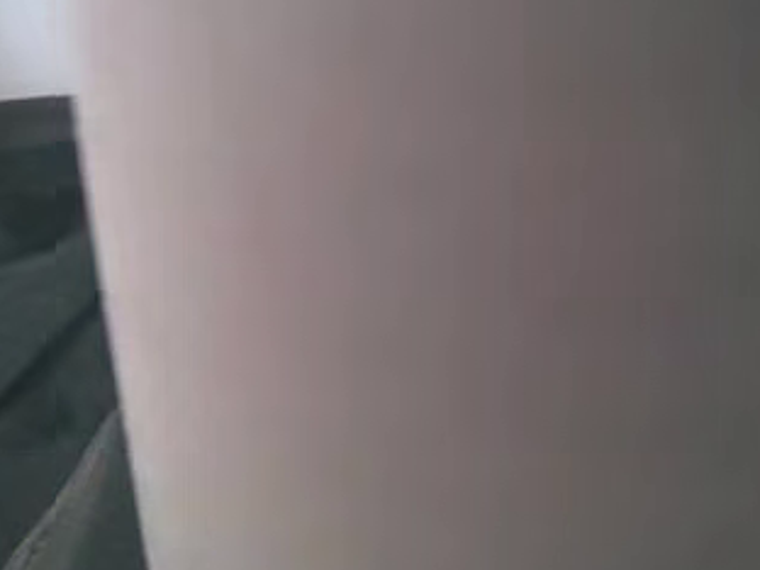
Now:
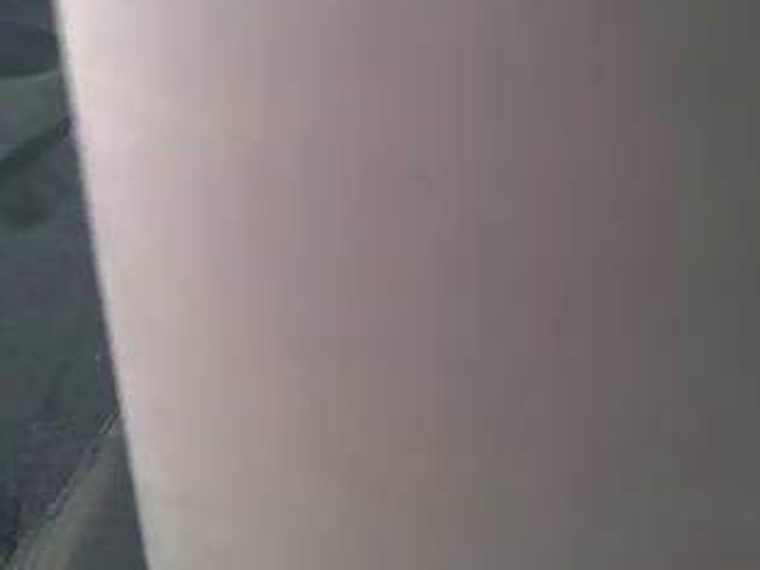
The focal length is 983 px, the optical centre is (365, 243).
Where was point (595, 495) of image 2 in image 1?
out of view
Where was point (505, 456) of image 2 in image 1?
out of view
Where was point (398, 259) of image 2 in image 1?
out of view
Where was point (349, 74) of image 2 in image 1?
out of view
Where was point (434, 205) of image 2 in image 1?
out of view
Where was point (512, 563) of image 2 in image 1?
out of view
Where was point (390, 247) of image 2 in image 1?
out of view
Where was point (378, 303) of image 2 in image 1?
out of view
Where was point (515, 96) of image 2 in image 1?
out of view
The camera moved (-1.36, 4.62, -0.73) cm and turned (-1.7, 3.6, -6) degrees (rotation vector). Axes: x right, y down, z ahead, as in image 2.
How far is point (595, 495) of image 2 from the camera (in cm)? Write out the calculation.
Match in image 1: out of view, so can't triangulate
Depth by eye ~ 4.8 cm
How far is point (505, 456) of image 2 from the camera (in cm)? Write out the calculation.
Match in image 1: out of view, so can't triangulate
Depth by eye ~ 4.8 cm
